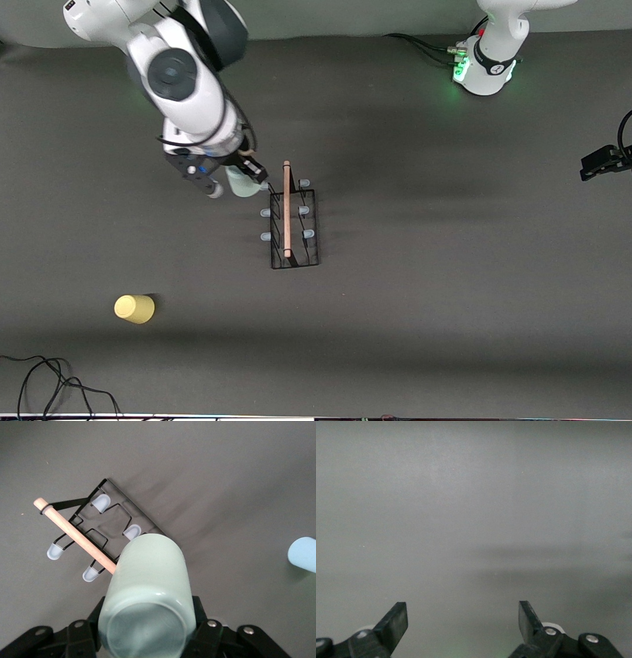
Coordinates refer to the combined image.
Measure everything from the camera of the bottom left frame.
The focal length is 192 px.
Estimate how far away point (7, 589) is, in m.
0.462
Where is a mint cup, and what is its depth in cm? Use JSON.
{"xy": [148, 589], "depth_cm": 10.4}
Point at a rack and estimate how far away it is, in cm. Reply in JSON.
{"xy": [143, 517], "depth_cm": 43.2}
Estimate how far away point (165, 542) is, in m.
0.179
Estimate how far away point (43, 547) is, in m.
0.440
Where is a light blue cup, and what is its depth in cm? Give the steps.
Pixel: (304, 554)
Edges: (301, 537), (301, 568)
Size in the image = 568 - 537 = 31 px
Physical size ≈ 7.3 cm
Depth = focal length * physical size / size in the image = 192 * 7.3 / 31 = 45.2 cm
